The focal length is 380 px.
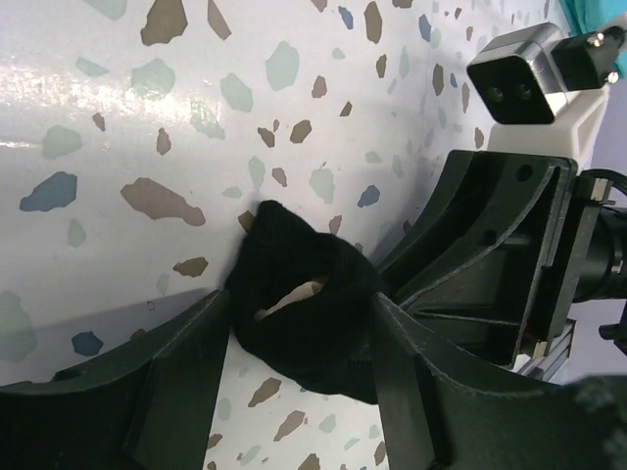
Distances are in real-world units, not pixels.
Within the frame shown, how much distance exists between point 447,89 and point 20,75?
23.2 centimetres

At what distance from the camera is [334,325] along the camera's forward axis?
15.3 centimetres

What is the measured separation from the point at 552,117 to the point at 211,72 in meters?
0.156

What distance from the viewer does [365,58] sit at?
193 mm

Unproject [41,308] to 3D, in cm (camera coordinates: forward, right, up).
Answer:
(11.2, -8.3, -2.1)

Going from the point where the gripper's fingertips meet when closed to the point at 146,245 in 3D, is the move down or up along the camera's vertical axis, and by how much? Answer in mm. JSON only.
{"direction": "up", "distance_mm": 22}

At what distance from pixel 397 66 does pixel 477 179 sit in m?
0.077

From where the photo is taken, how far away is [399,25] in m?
0.207

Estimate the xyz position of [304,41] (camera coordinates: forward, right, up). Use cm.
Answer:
(16.4, -0.7, 8.5)

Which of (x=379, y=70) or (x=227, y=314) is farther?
(x=379, y=70)

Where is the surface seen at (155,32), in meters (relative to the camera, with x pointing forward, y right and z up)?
(0.122, -0.053, 0.066)

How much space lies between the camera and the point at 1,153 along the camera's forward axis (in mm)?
100

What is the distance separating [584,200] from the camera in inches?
6.55

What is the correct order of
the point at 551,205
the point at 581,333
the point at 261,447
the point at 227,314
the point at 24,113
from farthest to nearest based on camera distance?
1. the point at 581,333
2. the point at 261,447
3. the point at 551,205
4. the point at 227,314
5. the point at 24,113

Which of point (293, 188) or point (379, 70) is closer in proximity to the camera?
point (293, 188)

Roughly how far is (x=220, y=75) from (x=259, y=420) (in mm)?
154

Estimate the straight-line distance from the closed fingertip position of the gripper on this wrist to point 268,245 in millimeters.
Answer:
29

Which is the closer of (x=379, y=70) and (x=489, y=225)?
(x=489, y=225)

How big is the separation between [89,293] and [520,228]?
0.175m

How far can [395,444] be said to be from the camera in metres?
0.100

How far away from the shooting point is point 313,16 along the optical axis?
0.542 feet

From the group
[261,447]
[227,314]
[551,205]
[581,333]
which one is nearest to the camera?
[227,314]

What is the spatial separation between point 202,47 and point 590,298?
0.740ft

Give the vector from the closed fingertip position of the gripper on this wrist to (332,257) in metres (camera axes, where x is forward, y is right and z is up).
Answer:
(0.014, 0.014, 0.016)

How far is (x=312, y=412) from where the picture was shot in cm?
21.0

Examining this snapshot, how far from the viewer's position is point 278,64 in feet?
0.515

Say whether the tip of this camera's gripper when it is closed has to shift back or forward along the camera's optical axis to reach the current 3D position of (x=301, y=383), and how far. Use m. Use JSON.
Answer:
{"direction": "forward", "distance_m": 0.024}
